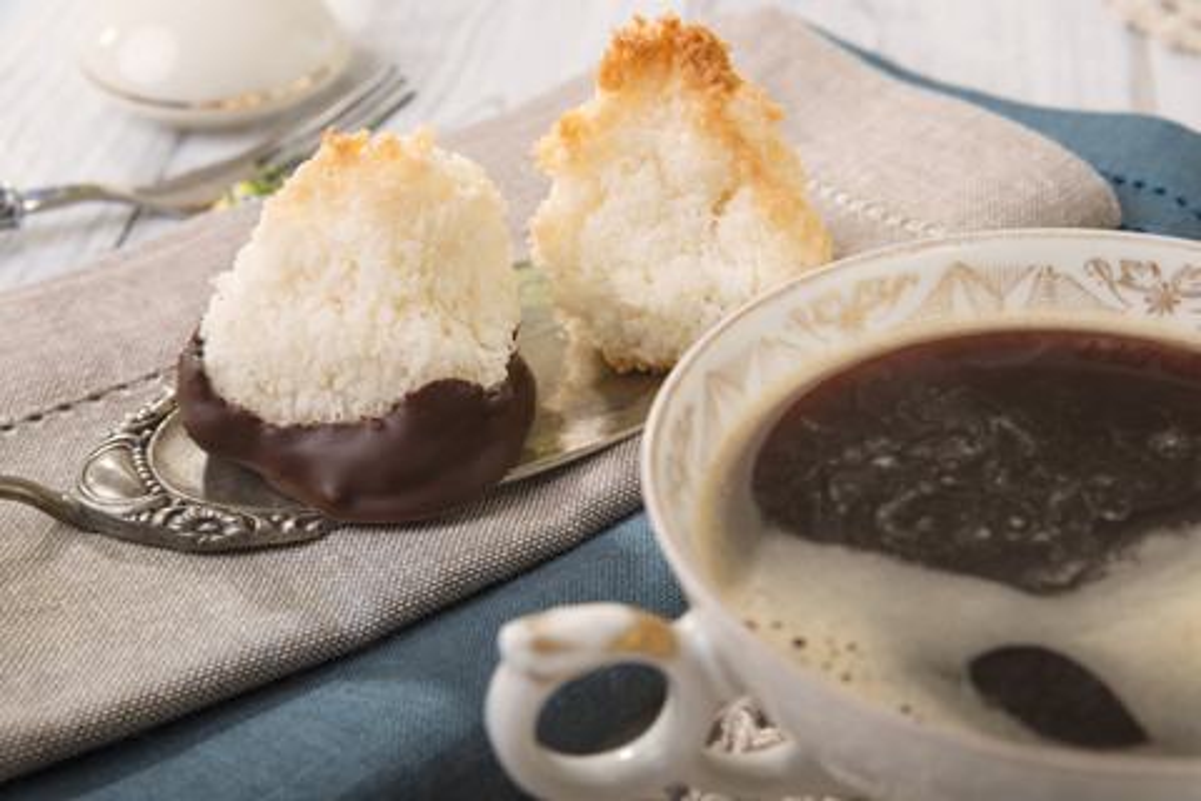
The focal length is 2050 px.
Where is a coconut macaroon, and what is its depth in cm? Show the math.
Position in the image: (369, 334)
Endpoints: (329, 514), (419, 128)
Size in the image = sqrt((419 - 329)**2 + (514 - 128)**2) = 396 px
Real size ~ 5.3 cm
Depth = focal length * real size / size in the image = 2050 * 5.3 / 396 = 27.4 cm
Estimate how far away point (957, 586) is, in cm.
22.9
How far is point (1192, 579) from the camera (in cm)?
23.1
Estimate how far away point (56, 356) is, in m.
0.306
